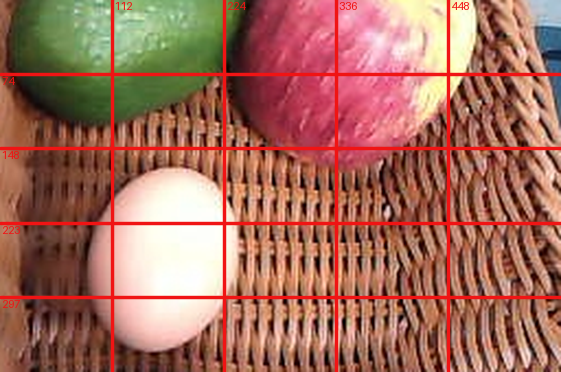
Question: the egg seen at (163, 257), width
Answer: I'd say 4.4 centimetres.

